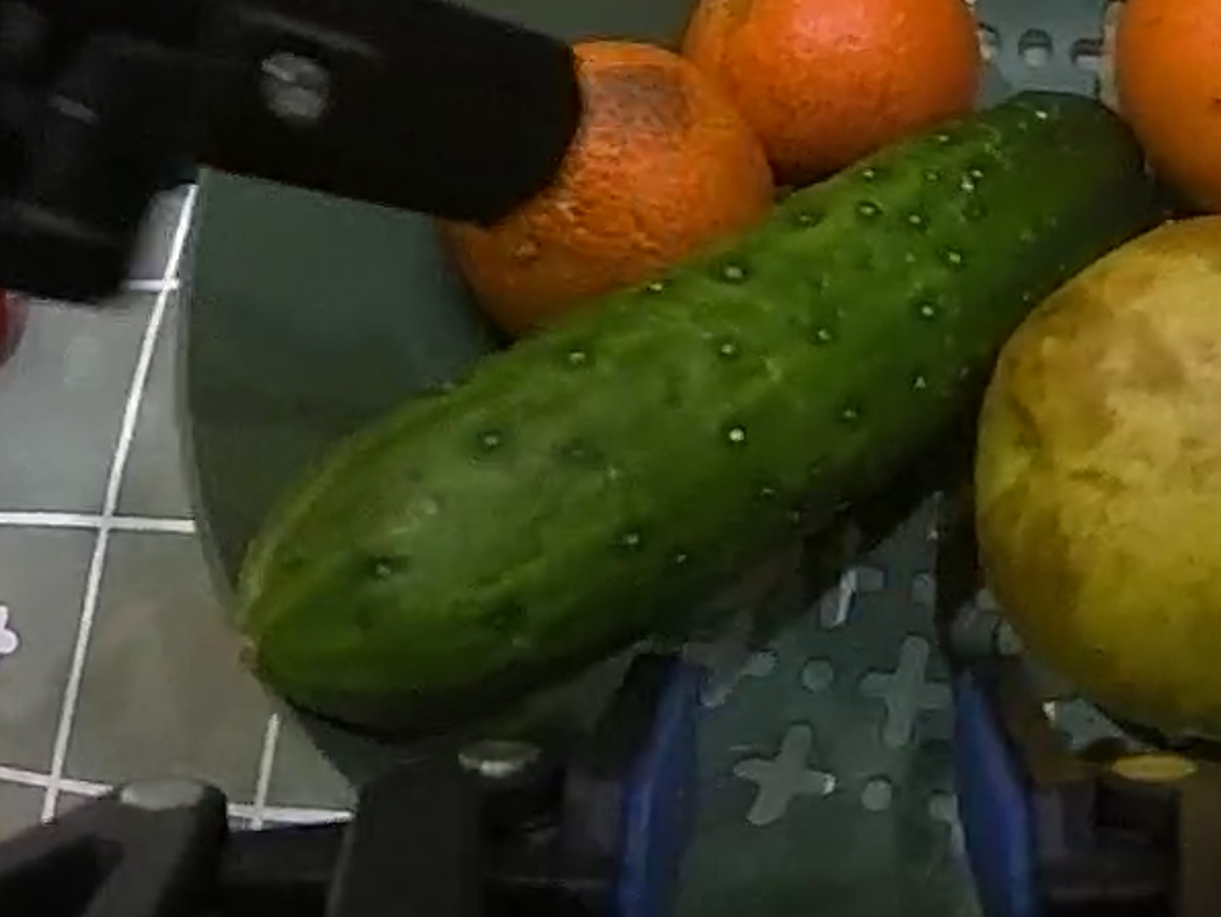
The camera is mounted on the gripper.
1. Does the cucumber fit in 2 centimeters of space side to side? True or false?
False
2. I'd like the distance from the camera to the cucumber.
About 14.9 centimeters.
